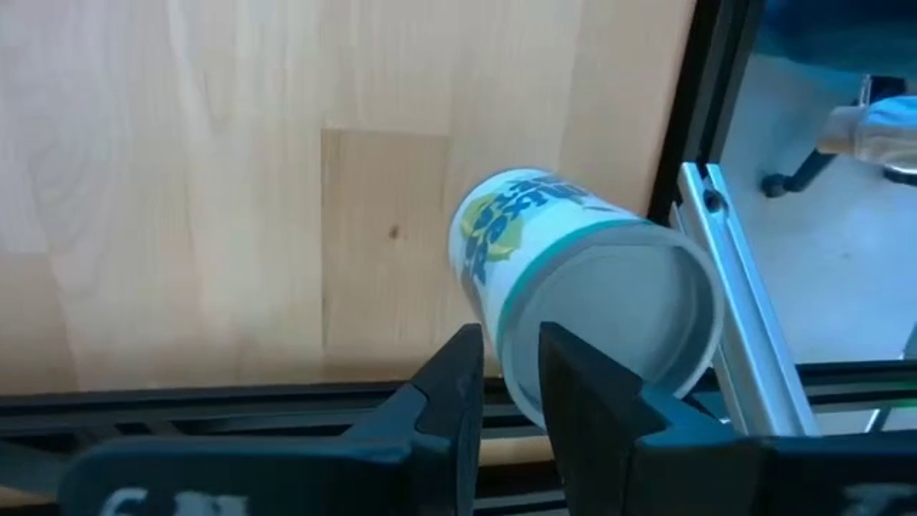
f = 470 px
How much farther forward along the approach axis is the white-and-teal can than the fingertips? (in centimeters)
1.7 cm
to point at the white-and-teal can how must the gripper move in left right and up down
(in centimeters)
1.6 cm to the right, 1.5 cm up
